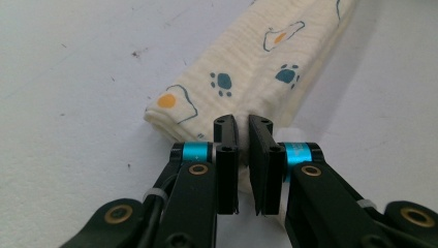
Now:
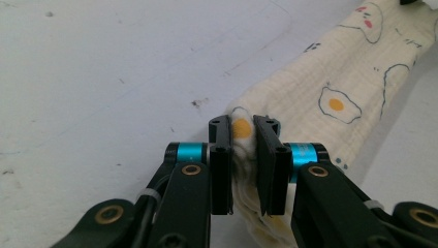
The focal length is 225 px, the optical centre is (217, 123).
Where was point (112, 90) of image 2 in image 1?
[55, 55]
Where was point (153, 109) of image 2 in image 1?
[94, 64]
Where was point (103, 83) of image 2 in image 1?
[46, 50]
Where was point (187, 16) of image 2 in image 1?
out of view
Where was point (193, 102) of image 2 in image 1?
[133, 53]
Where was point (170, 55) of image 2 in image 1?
[111, 16]
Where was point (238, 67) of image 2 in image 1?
[178, 17]
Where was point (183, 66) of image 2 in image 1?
[123, 24]
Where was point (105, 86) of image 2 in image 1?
[49, 52]
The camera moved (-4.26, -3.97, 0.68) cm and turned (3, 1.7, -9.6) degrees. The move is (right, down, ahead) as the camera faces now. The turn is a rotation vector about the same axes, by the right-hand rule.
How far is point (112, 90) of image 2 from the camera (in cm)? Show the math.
In image 1: (55, 55)
Lens distortion: small
With the camera's turn undone = (55, 55) rotated by (-3, -1.7, 9.6) degrees = (60, 40)
Parallax in x = 60 - 112 = -52 px
Pixels from centre = 60 - 217 = -157 px
Depth = (focal length * move right - pixels from centre * move ahead) / parallax = (225 * (-4.26) - (-157) * 0.68) / (-52) = (-958.5 - (-106.76)) / (-52) = -851.74 / (-52) = 16.4 cm
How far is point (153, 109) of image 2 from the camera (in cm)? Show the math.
In image 1: (94, 64)
Lens distortion: small
With the camera's turn undone = (94, 64) rotated by (-3, -1.7, 9.6) degrees = (98, 55)
Parallax in x = 98 - 153 = -55 px
Pixels from centre = 98 - 217 = -119 px
Depth = (focal length * move right - pixels from centre * move ahead) / parallax = (225 * (-4.26) - (-119) * 0.68) / (-55) = (-958.5 - (-80.92)) / (-55) = -877.58 / (-55) = 16.0 cm
